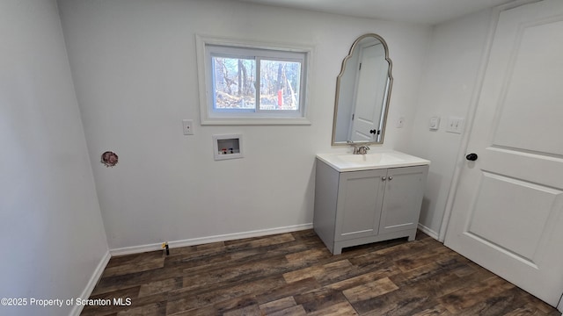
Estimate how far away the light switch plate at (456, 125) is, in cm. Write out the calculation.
Endpoints: (446, 125), (463, 125)
Actual span ≈ 15.4 cm
Span in pixels = 463 − 446 = 17 px
Focal length ≈ 230 px
Distance = focal length × actual span ÷ span in pixels = 230 × 15.4 ÷ 17 = 208.4 cm
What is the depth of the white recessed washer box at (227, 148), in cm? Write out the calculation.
Endpoints: (213, 147), (242, 147)
Actual span ≈ 25.8 cm
Span in pixels = 242 − 213 = 29 px
Distance = focal length × actual span ÷ span in pixels = 230 × 25.8 ÷ 29 = 204.6 cm
